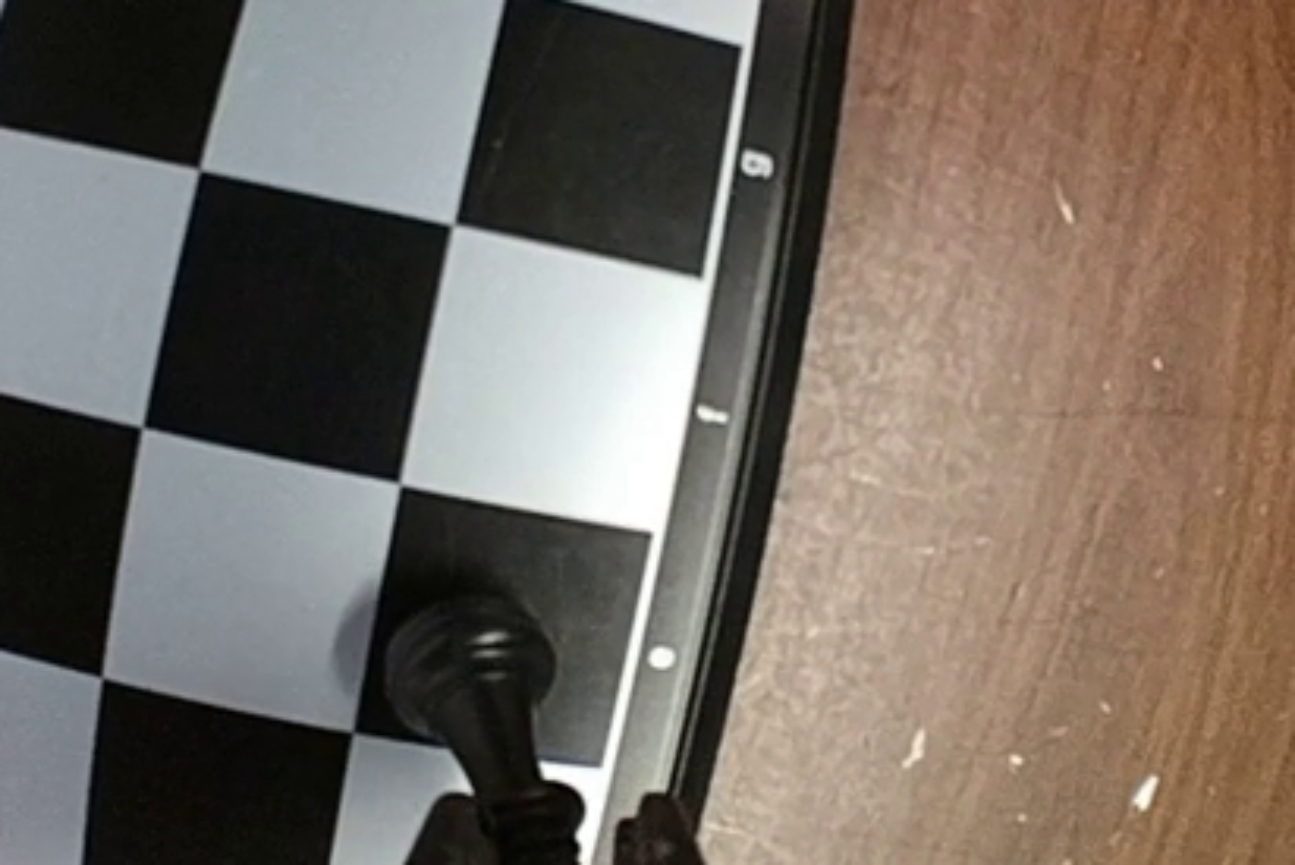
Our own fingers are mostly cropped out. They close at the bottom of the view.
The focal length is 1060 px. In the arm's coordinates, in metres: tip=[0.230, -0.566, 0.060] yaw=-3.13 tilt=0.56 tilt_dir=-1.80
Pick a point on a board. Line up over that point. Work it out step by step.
Board: at (171, 136)
Spot straight below the gripper: (555, 843)
Gap right in the image ~ -0.043 m
Gap up in the image ~ 0.075 m
Image right, in the arm's axes = (cos(yaw), sin(yaw)) = (cos(-3.13), sin(-3.13)) = (-1.000, -0.012)
Image up, in the arm's axes = (-sin(yaw), cos(yaw)) = (0.012, -1.000)
Move = gap right * image right + gap up * image up = -0.043 * (-1.000, -0.012) + 0.075 * (0.012, -1.000) = (0.044, -0.074) m
Goal = tip + move = (0.230, -0.566) + (0.044, -0.074) = (0.274, -0.640) m
Length of the move = sqrt(0.044**2 + (-0.074)**2) = 0.086 m
Lined up before moving (within 0.02 m)? 0.086 >= 0.02, so no
